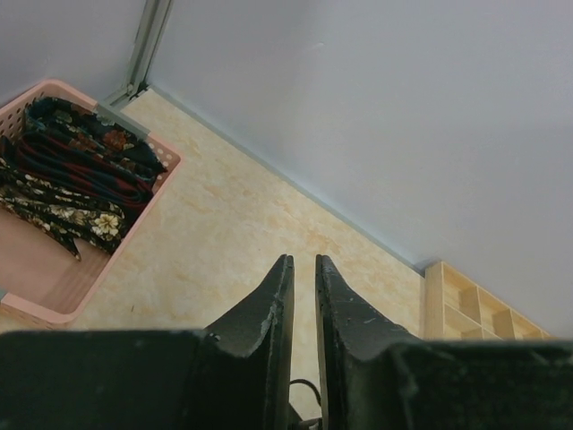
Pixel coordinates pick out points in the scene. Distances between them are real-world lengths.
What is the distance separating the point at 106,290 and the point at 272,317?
48.0 cm

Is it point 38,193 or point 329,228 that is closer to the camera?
point 38,193

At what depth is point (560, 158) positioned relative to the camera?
63.2 cm

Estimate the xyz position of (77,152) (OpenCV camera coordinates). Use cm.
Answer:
(-27.3, -8.2, 51.6)

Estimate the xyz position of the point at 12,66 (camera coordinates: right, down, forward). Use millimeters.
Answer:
(-324, -175, 467)

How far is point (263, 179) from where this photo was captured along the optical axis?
0.768 meters

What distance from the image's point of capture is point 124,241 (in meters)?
0.463

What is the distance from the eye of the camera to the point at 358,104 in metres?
0.681

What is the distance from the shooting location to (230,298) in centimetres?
58.5

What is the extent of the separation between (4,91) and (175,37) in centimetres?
31.3

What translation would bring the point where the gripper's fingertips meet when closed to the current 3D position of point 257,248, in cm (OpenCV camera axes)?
(-5.6, 3.8, 51.7)

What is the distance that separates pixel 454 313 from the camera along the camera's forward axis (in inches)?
30.73

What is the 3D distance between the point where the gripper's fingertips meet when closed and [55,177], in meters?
0.453

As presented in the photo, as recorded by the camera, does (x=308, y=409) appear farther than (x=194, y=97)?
No

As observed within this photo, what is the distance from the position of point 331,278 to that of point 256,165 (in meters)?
0.676

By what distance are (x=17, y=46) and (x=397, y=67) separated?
0.518m

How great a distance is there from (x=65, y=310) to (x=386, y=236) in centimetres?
62.3

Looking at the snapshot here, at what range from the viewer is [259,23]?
64.1 centimetres

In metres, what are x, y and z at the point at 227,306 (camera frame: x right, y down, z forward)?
(-0.086, 0.136, 0.576)

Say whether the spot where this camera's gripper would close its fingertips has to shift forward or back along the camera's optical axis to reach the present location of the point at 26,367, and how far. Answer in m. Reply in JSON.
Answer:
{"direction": "back", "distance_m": 0.116}

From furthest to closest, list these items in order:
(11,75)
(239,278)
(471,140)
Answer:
(471,140), (239,278), (11,75)

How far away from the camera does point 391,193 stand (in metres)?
0.783

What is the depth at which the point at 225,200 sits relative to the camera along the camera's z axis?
2.258 ft

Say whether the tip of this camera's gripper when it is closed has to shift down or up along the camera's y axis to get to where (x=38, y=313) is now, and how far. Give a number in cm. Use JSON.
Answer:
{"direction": "down", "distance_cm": 7.5}

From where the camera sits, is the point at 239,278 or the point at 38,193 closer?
the point at 38,193

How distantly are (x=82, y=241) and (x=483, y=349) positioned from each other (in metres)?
0.563

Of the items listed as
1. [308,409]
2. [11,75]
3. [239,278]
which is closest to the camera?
[11,75]
